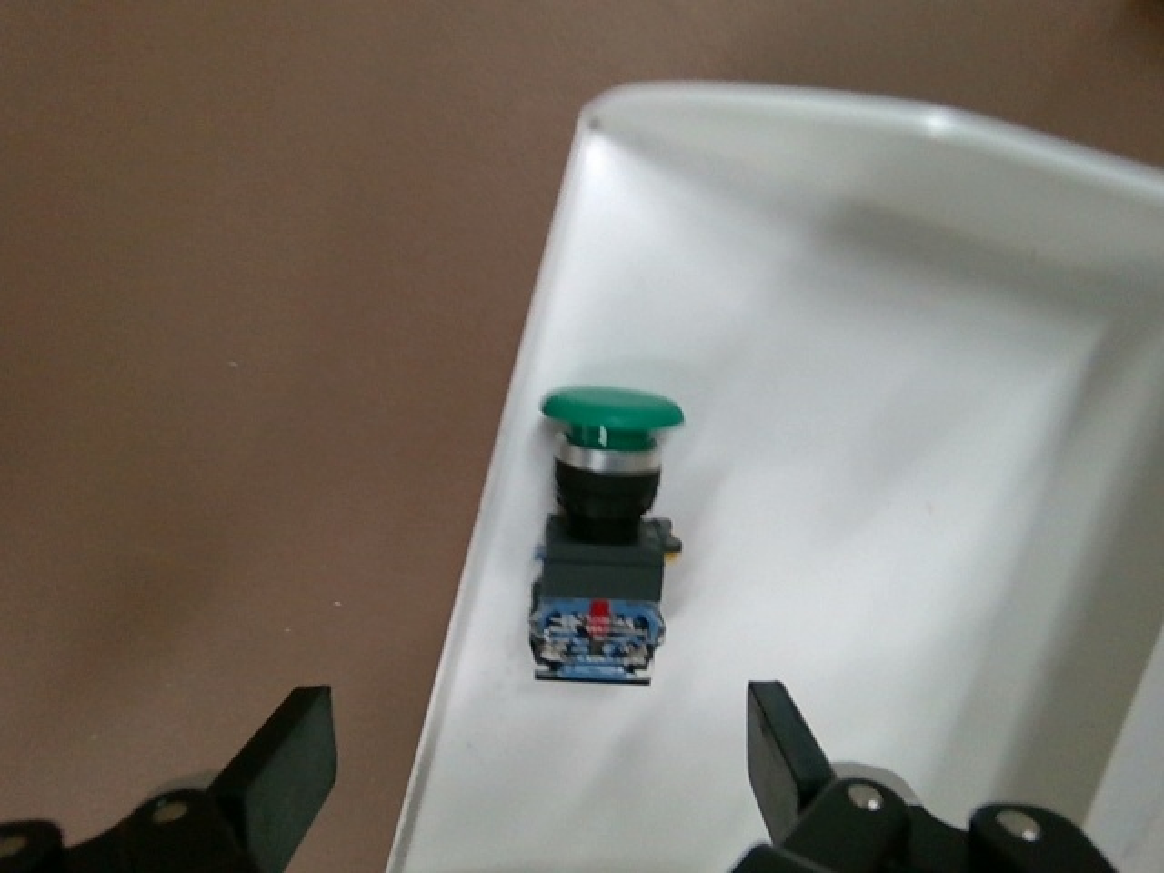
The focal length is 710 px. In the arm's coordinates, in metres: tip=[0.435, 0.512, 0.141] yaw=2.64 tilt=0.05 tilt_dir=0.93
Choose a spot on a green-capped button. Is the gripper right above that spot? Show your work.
Green-capped button: pixel (601, 548)
Going straight down, the gripper lands at: (548, 620)
Gap right in the picture ~ 0.015 m
Gap up in the picture ~ 0.022 m
Picture right, in the arm's axes = (cos(yaw), sin(yaw)) = (cos(2.64), sin(2.64)) = (-0.877, 0.481)
Picture up, in the arm's axes = (-sin(yaw), cos(yaw)) = (-0.481, -0.877)
Move = gap right * picture right + gap up * picture up = 0.015 * (-0.877, 0.481) + 0.022 * (-0.481, -0.877) = (-0.024, -0.012) m
New position = tip + move = (0.435, 0.512) + (-0.024, -0.012) = (0.411, 0.500) m
Length of the move = sqrt((-0.024)**2 + (-0.012)**2) = 0.027 m
Lined up (within 0.02 m)? 0.027 >= 0.02, so no
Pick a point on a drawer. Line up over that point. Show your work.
Drawer: pixel (873, 548)
Going straight down, the gripper lands at: (548, 620)
Gap right in the picture ~ 0.103 m
Gap up in the picture ~ 0.013 m
Picture right, in the arm's axes = (cos(yaw), sin(yaw)) = (cos(2.64), sin(2.64)) = (-0.877, 0.481)
Picture up, in the arm's axes = (-sin(yaw), cos(yaw)) = (-0.481, -0.877)
Move = gap right * picture right + gap up * picture up = 0.103 * (-0.877, 0.481) + 0.013 * (-0.481, -0.877) = (-0.097, 0.038) m
New position = tip + move = (0.435, 0.512) + (-0.097, 0.038) = (0.338, 0.550) m
Length of the move = sqrt((-0.097)**2 + 0.038**2) = 0.104 m
Lined up to begin with (within 0.02 m)? 0.104 >= 0.02, so no
